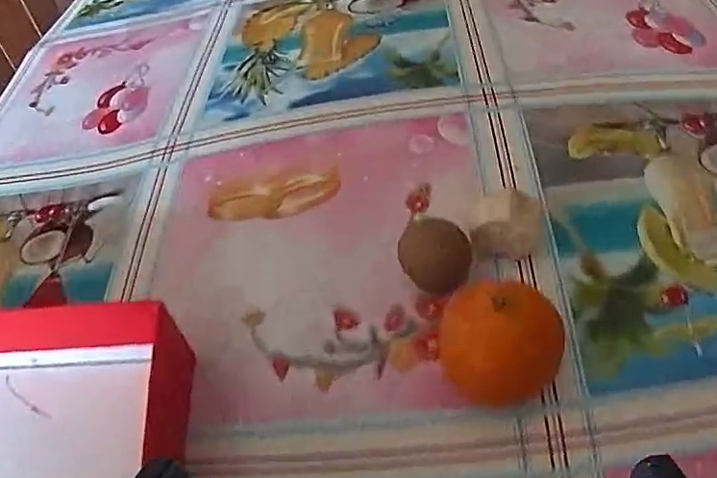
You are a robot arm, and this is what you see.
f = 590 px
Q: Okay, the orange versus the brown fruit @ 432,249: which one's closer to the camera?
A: The orange
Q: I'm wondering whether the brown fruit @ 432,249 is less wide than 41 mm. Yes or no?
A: Yes
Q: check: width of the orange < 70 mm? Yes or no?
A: Yes
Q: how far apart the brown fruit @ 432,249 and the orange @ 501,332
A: 43 mm
